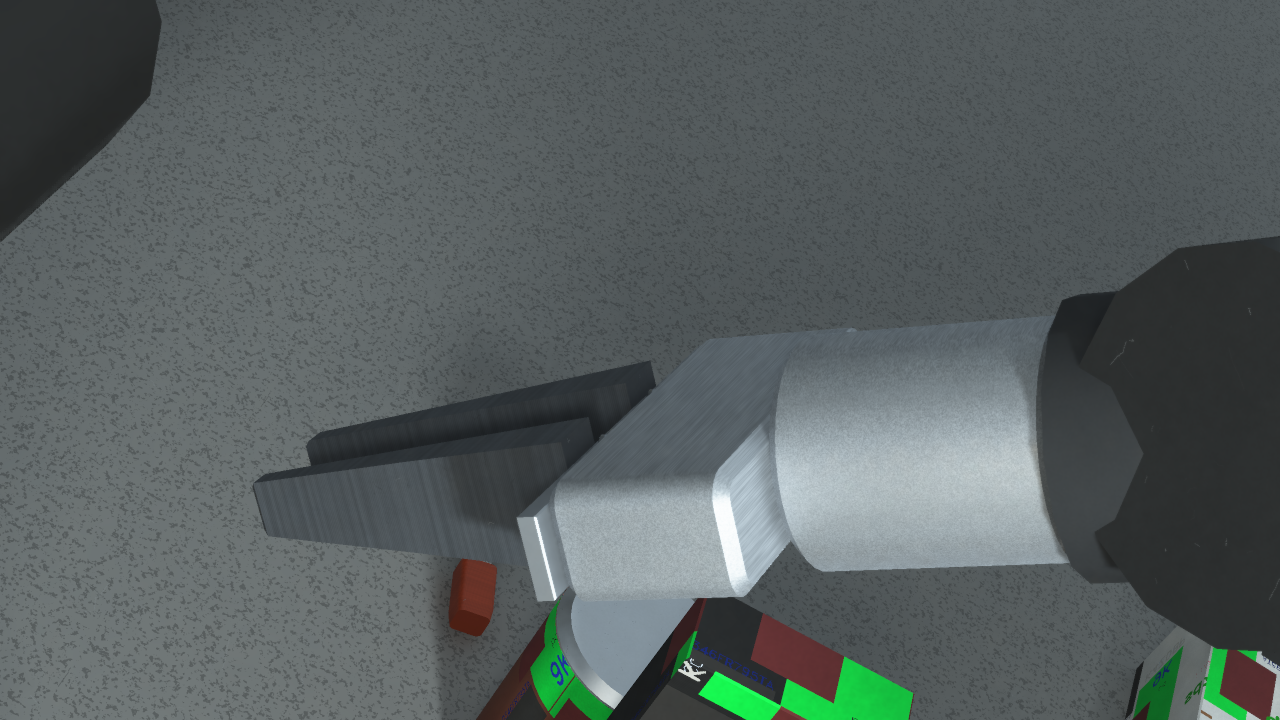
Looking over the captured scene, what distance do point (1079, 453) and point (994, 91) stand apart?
993 millimetres

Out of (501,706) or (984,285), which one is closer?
(501,706)

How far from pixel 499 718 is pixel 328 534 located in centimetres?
25.7

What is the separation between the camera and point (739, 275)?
1322 millimetres

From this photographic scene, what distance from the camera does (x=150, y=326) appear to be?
1100mm

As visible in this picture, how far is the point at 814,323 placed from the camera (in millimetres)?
1323

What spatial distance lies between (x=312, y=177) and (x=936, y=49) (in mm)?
510

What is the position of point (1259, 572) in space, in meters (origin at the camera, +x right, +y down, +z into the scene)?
(0.143, 0.049, 0.579)

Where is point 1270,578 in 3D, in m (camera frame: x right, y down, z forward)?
(0.145, 0.050, 0.577)

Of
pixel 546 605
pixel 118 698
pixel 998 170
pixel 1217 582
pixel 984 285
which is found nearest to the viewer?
pixel 1217 582

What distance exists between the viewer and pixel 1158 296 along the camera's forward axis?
1.946ft

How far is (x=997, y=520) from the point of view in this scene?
2.065 ft

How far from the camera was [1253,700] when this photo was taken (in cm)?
114.3

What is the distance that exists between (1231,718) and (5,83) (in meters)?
0.751

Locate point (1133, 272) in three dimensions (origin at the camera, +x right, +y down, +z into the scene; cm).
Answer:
(29.5, -5.2, 150.3)

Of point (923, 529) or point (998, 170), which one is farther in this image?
point (998, 170)

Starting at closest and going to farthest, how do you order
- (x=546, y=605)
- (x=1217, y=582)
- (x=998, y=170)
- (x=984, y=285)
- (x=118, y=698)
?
(x=1217, y=582), (x=118, y=698), (x=546, y=605), (x=984, y=285), (x=998, y=170)

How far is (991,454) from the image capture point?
2.045 ft

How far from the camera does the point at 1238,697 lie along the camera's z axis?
114.0 cm

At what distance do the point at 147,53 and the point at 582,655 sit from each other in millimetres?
397

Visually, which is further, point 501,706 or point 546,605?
point 546,605

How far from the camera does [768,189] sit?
4.555 ft

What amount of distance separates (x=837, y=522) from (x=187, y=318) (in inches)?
20.99
